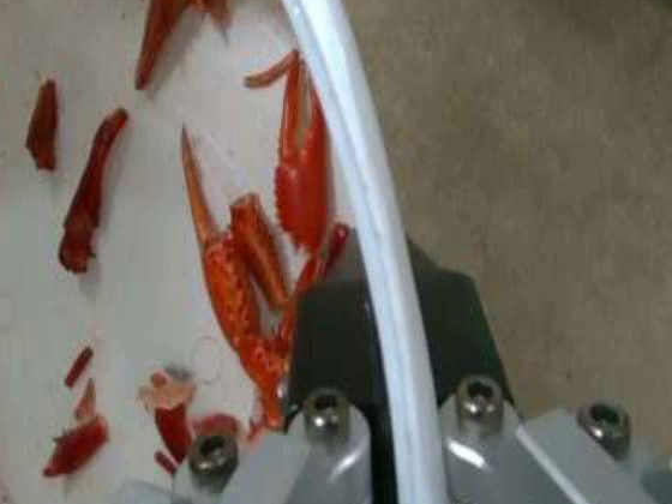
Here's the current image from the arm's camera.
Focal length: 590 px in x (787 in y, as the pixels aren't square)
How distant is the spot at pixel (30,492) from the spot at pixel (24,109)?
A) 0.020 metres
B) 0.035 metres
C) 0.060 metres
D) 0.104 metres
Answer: D)
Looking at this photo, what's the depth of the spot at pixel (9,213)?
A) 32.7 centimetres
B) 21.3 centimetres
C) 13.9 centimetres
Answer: B)
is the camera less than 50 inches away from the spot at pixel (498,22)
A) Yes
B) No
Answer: A)
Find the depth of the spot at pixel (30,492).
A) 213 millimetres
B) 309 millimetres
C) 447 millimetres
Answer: A)
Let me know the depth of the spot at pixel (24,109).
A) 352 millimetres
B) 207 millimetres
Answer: B)
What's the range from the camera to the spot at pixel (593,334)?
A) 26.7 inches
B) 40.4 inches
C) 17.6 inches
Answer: A)
